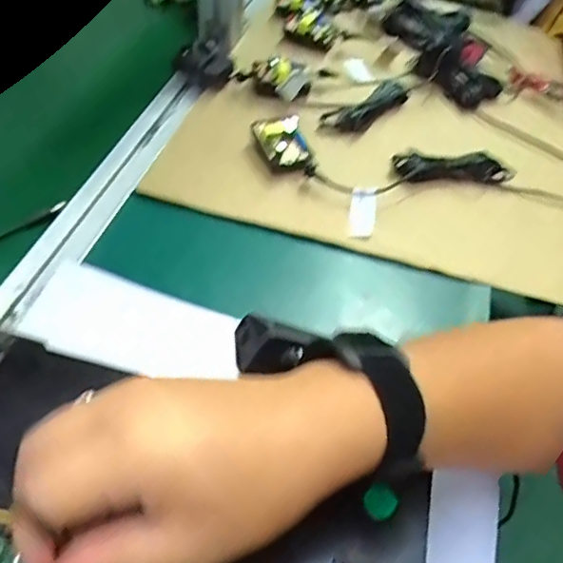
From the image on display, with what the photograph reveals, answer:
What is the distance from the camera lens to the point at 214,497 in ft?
0.615

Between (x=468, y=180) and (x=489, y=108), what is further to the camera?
(x=489, y=108)

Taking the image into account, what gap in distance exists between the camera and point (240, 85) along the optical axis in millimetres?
576

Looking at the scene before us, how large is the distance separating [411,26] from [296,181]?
315 millimetres

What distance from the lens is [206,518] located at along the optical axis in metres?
0.187

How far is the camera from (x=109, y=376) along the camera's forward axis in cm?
30.5

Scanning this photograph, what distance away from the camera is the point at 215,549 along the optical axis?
0.618 feet

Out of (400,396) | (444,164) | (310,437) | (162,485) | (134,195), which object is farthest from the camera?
(444,164)

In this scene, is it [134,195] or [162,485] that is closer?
[162,485]

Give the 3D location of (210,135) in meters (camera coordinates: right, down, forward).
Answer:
(-0.066, -0.136, 0.531)

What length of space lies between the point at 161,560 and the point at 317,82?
0.523 metres

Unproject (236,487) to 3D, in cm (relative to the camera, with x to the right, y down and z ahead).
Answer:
(-1.5, 6.9, 19.1)

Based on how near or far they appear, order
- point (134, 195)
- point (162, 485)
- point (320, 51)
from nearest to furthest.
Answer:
point (162, 485) → point (134, 195) → point (320, 51)

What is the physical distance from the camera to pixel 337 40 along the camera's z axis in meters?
0.668

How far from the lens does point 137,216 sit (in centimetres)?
46.2

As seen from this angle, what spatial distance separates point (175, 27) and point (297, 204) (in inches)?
14.61

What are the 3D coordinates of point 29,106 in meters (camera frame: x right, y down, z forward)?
(-0.351, -0.244, 0.798)

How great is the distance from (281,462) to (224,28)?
547 millimetres

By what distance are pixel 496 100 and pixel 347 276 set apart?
1.085 ft

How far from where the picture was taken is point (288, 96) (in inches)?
22.49

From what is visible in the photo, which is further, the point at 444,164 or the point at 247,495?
the point at 444,164

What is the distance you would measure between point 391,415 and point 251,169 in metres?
0.328

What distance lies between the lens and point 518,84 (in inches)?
25.48
